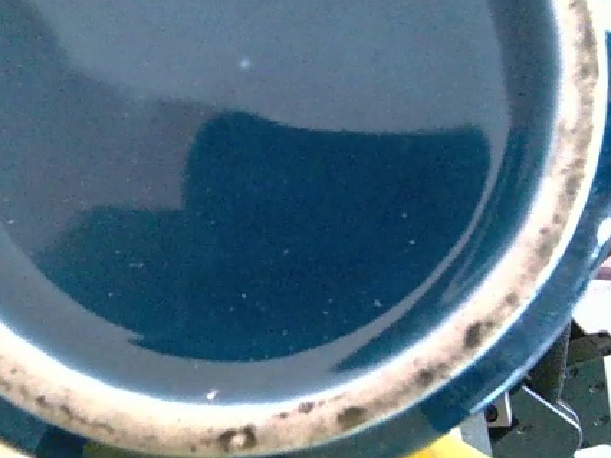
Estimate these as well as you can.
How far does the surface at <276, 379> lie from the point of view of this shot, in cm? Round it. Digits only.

6

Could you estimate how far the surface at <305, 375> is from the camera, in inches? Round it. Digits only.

2

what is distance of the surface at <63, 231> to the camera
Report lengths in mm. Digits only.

58

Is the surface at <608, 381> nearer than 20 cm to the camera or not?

nope

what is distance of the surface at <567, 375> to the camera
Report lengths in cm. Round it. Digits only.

26

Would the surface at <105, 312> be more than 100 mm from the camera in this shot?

nope

